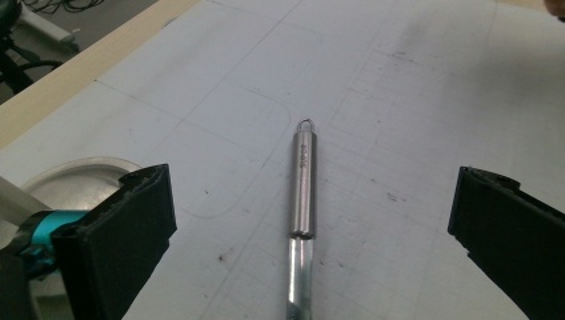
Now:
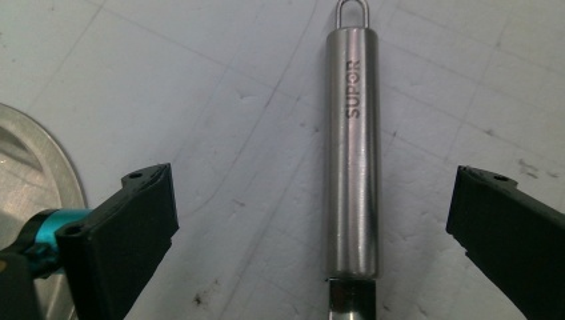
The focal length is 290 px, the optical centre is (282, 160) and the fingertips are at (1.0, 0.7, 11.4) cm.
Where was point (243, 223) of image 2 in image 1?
[248, 220]
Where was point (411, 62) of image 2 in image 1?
[334, 148]
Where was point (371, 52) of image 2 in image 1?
[313, 141]
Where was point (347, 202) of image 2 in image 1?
[300, 203]
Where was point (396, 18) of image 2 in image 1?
[328, 129]
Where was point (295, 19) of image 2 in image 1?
[279, 128]
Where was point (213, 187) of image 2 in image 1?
[233, 203]
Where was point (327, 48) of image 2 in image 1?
[293, 140]
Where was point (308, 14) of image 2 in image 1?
[285, 126]
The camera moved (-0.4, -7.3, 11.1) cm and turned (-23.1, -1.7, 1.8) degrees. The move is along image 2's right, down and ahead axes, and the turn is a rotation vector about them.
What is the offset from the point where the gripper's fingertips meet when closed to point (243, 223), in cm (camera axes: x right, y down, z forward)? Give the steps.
In image 1: (248, 220)
Lens distortion: small
Without the rotation = (248, 220) rotated by (23.1, 1.7, -1.8) degrees = (257, 102)
Shift in y = 102 − 223 = -121 px
Pixels from centre = 102 − 160 = -58 px
Depth = (focal length × move down − pixels from centre × move ahead) / shift = (290 × (-7.3) − (-58) × 11.1) / (-121) = (-2117 − (-643.8)) / (-121) = -1473.2 / (-121) = 12.2 cm
Right of the camera = (x − centre x) × depth / focal length = (243 − 282) × 12.2 / 290 = -1.6 cm
Down from the camera = (y − centre y) × depth / focal length = (223 − 160) × 12.2 / 290 = 2.7 cm
From the fingertips = (right, down, depth) − fingertips = (-1.6, 2.7, 12.2) − (1.0, 0.7, 11.4) = (-2.6, 2.0, 0.8) cm
Is that point where the fingertips would close? no
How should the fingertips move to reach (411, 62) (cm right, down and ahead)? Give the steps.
In image 1: (334, 148)
Lens distortion: small
Without the rotation = (334, 148) rotated by (23.1, 1.7, -1.8) degrees = (347, 19)
Shift in x = 347 − 411 = -64 px
Pixels from centre = 347 − 282 = 65 px
Depth = (focal length × move right − pixels from centre × move ahead) / shift = (290 × (-0.4) − 65 × 11.1) / (-64) = (-116 − 721.5) / (-64) = -837.5 / (-64) = 13.1 cm
Right of the camera = (x − centre x) × depth / focal length = (411 − 282) × 13.1 / 290 = 5.8 cm
Down from the camera = (y − centre y) × depth / focal length = (62 − 160) × 13.1 / 290 = -4.4 cm
From the fingertips = (right, down, depth) − fingertips = (5.8, -4.4, 13.1) − (1.0, 0.7, 11.4) = (4.8, -5.1, 1.7) cm
Is that point where the fingertips would close? no
